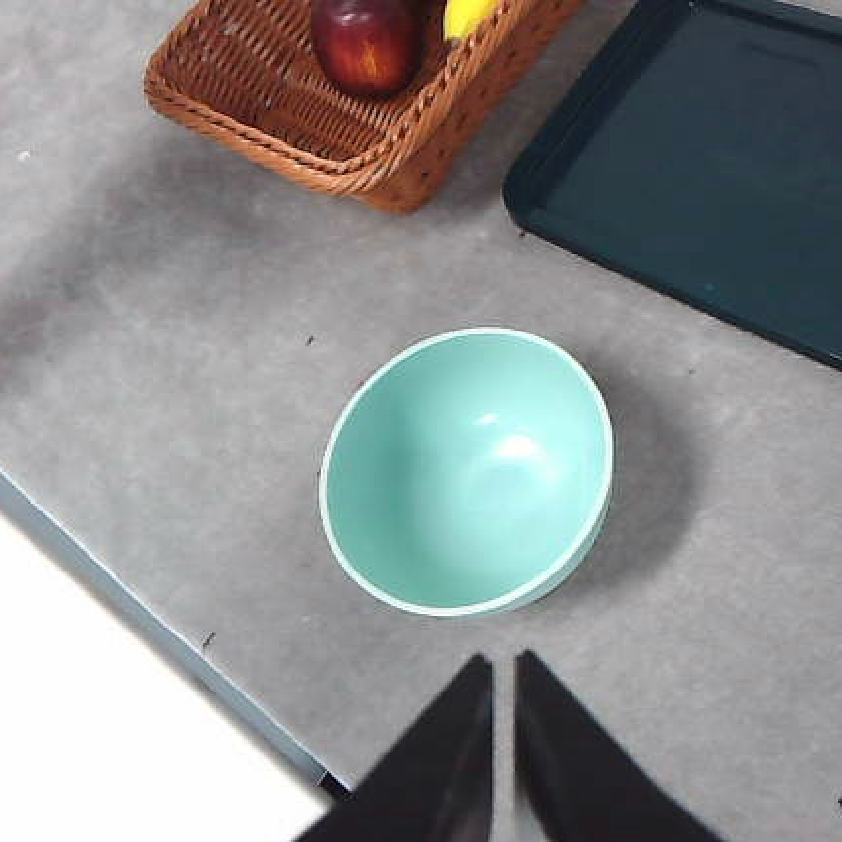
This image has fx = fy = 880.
To aim the arm at the dark maroon plum, jog it 7.1 cm to the left and 11.2 cm up.
Seen from the wrist camera, the dark green flat tray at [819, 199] sits off the gripper axis vertically, at 4.1 cm up.
Looking down the gripper's axis, the fingertips are behind the dark maroon plum by 41.3 cm.
Seen from the wrist camera, the dark green flat tray is offset from the fingertips by 14.2 cm to the right.
To line the gripper up with the teal bowl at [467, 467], it needs to move 1.5 cm to the left.
